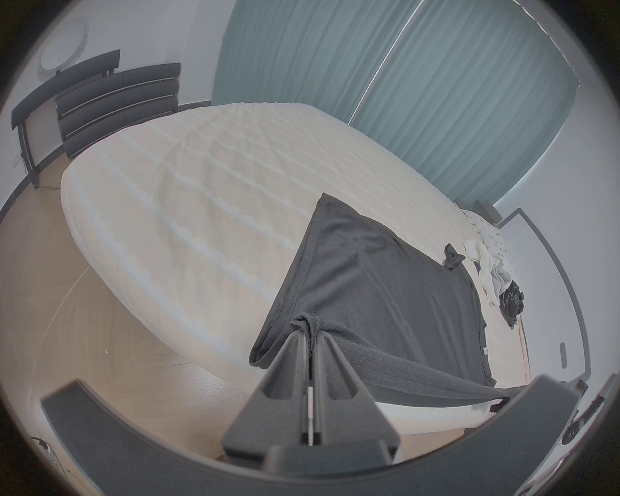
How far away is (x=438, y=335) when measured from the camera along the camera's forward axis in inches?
9.18

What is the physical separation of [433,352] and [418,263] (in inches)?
7.50

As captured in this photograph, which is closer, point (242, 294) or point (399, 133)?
point (242, 294)

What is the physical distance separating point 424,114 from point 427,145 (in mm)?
285

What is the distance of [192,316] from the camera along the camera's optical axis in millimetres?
142

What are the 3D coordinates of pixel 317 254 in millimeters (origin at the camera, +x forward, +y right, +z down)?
(242, 13, 9)

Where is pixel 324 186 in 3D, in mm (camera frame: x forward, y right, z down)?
(369, 36, -143)

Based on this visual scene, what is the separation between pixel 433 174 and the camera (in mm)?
1338

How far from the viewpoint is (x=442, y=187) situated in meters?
1.381

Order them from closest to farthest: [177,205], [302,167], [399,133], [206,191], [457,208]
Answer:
[177,205] < [206,191] < [302,167] < [457,208] < [399,133]

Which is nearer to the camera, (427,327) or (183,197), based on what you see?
(183,197)

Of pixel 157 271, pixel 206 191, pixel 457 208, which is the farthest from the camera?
pixel 457 208

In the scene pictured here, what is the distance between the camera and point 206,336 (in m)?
0.140

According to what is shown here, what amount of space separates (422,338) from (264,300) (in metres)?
0.251

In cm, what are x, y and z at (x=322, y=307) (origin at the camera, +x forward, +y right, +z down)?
(18.7, 1.6, 6.7)

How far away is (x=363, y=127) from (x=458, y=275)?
4.974 feet

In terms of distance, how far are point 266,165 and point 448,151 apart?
1.750 m

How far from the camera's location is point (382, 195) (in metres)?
0.472

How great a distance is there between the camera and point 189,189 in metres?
0.220

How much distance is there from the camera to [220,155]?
11.69 inches

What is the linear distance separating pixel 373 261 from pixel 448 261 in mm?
333

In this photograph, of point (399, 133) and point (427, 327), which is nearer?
point (427, 327)

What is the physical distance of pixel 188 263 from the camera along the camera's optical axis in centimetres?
16.7
